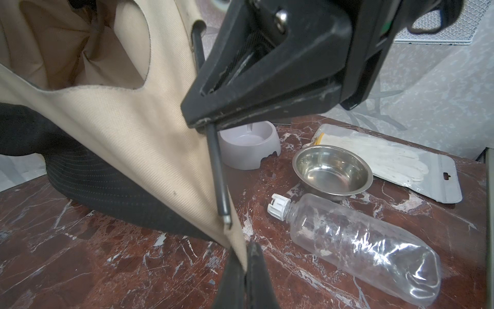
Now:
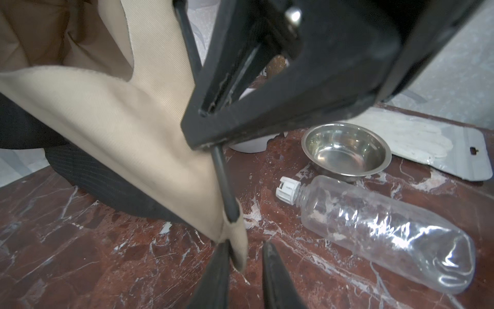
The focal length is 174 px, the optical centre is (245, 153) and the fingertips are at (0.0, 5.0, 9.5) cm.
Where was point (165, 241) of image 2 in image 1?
[158, 253]
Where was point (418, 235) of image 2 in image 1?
[393, 251]
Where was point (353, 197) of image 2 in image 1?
[337, 215]
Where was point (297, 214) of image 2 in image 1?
[286, 230]
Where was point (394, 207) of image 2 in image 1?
[372, 225]
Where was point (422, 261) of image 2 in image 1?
[396, 275]
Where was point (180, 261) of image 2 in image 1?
[172, 273]
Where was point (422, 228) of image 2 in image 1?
[396, 244]
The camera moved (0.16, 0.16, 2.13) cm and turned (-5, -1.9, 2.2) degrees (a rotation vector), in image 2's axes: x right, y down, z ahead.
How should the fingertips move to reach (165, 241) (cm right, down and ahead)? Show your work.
Same point in image 1: (158, 253)
Lens distortion: small
Corrected for the turn = (158, 253) rotated by (5, 1.9, -2.2) degrees = (172, 235)
Parallax in x = 172 - 165 = 7 px, too small to triangulate
Depth by eye ≈ 25.2 cm
Right of the camera ≈ -11.8 cm
Down from the camera ≈ 12.0 cm
Offset = (right, down, depth) - fingertips = (-11.8, 12.0, 25.2) - (0.0, 5.0, 9.5) = (-11.8, 7.0, 15.7) cm
Would closing now pinch that exact spot? no
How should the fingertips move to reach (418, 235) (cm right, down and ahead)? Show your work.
Same point in image 1: (393, 251)
Lens distortion: small
Corrected for the turn = (393, 251) rotated by (5, 1.9, -2.2) degrees = (400, 229)
Parallax in x = 400 - 418 = -18 px
Pixels from centre = 400 - 245 = 155 px
Depth = (focal length * move right - pixels from centre * move ahead) / parallax = (174 * 0.16 - 155 * 2.13) / (-18) = (27.84 - 330.15) / (-18) = -302.31 / (-18) = 16.8 cm
Right of the camera ≈ 16.8 cm
Down from the camera ≈ 7.5 cm
Offset = (right, down, depth) - fingertips = (16.8, 7.5, 16.8) - (0.0, 5.0, 9.5) = (16.8, 2.5, 7.3) cm
Would closing now pinch that exact spot? no
